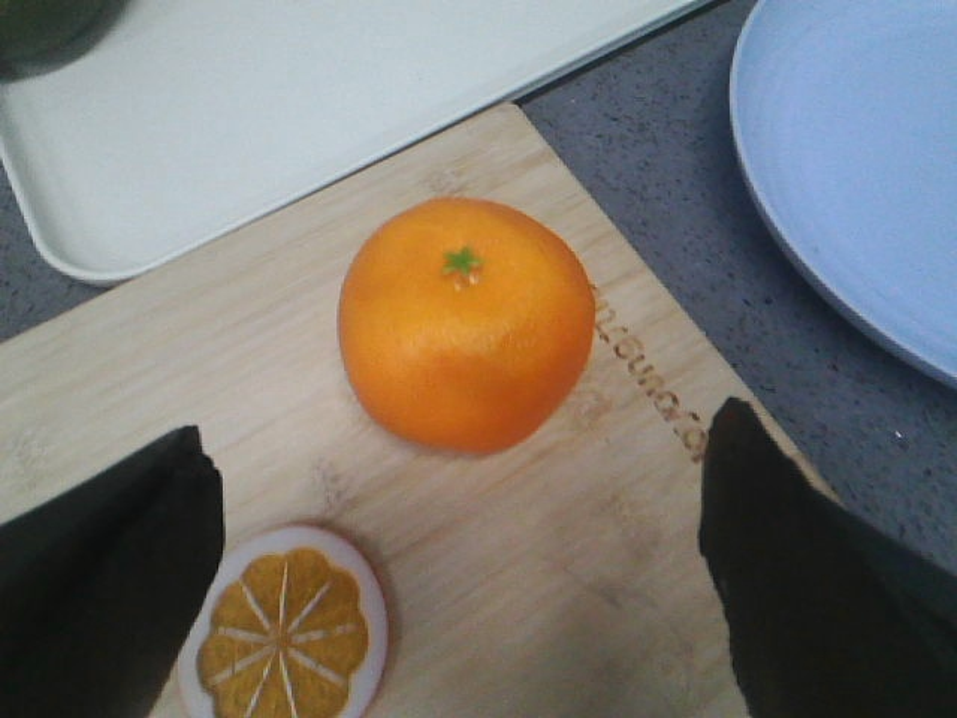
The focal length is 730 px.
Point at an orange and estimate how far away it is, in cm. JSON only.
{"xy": [467, 320], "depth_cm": 18.9}
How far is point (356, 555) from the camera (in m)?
0.212
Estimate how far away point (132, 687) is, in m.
0.082
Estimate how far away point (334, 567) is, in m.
0.210
